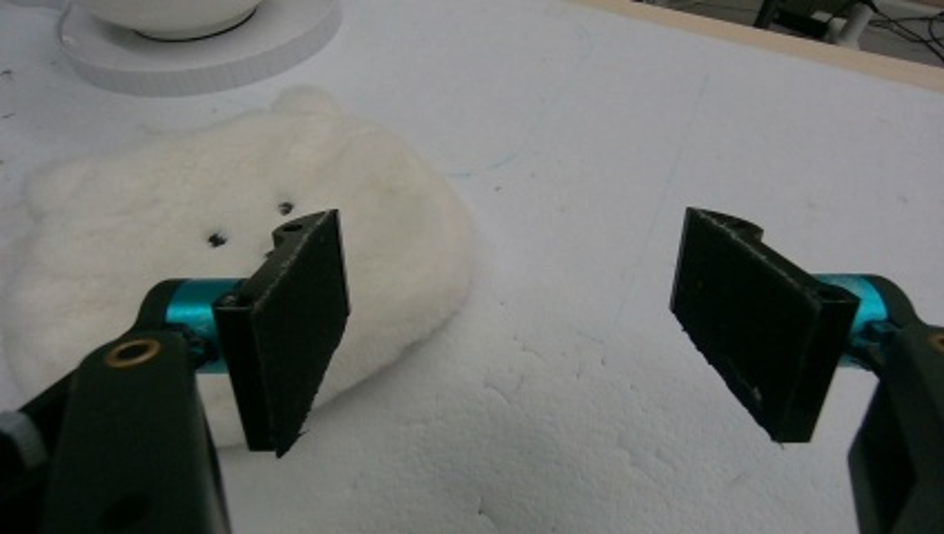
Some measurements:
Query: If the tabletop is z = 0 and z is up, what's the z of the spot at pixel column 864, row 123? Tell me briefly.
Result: Its height is 0.0 centimeters.
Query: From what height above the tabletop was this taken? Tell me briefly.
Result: It's 15.0 centimeters up.
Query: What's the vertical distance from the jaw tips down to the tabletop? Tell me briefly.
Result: I'd estimate 5.8 centimeters.
